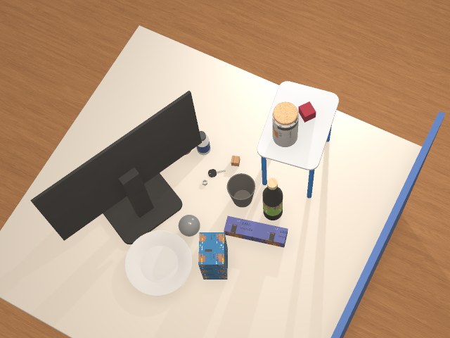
Question: Quick one: the point at (19, 23) or the plate at (158, 263), which is farther out from the camera?
a: the point at (19, 23)
b: the plate at (158, 263)
Answer: a

Question: Estimate how far from the lens the point at (262, 182) is.
a: 2.33 m
b: 1.33 m
Answer: a

Question: Depth order question: does the point at (4, 329) come after the bottle at (272, 200) going away from the camera?
a: No
b: Yes
Answer: b

Question: Which is closer to the camera if you compare the point at (176, 268) and the point at (391, 55)?
a: the point at (176, 268)
b: the point at (391, 55)
Answer: a

